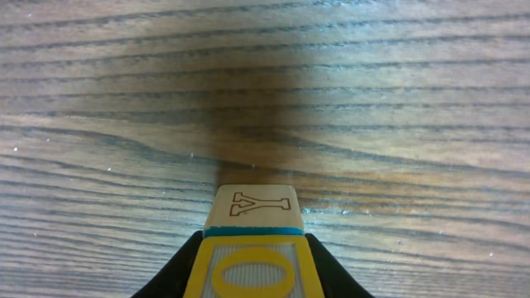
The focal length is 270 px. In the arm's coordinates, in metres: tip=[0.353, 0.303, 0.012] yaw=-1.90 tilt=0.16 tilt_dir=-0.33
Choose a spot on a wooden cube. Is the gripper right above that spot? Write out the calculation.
Wooden cube: at (254, 209)
Going straight down, the gripper lands at: (262, 220)
Offset right in the picture ≈ -0.003 m
Offset up in the picture ≈ 0.016 m
Picture right, in the arm's axes = (cos(yaw), sin(yaw)) = (cos(-1.90), sin(-1.90)) = (-0.323, -0.946)
Picture up, in the arm's axes = (-sin(yaw), cos(yaw)) = (0.946, -0.323)
Move = offset right × picture right + offset up × picture up = -0.003 × (-0.323, -0.946) + 0.016 × (0.946, -0.323) = (0.016, -0.002) m
Target = tip + move = (0.353, 0.303) + (0.016, -0.002) = (0.369, 0.301) m
Length of the move = √(0.016² + (-0.002)²) = 0.016 m
Lined up (within 0.02 m)? 0.016 < 0.02, so yes
